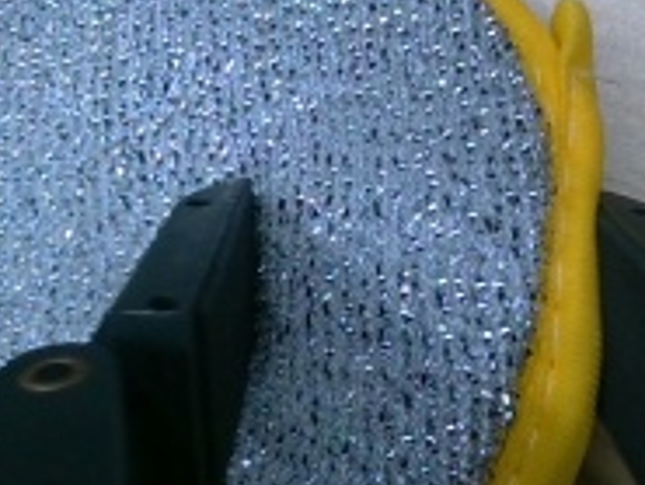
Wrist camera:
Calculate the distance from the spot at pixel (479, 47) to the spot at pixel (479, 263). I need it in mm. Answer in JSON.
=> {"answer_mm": 30}
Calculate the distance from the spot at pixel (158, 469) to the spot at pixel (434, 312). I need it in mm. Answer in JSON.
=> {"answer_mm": 39}
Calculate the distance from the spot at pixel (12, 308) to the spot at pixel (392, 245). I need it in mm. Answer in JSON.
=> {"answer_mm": 55}
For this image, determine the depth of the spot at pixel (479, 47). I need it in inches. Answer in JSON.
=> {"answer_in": 4.0}
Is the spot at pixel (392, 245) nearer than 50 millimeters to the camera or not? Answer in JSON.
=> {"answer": false}
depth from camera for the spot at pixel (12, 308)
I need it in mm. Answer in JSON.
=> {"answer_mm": 110}
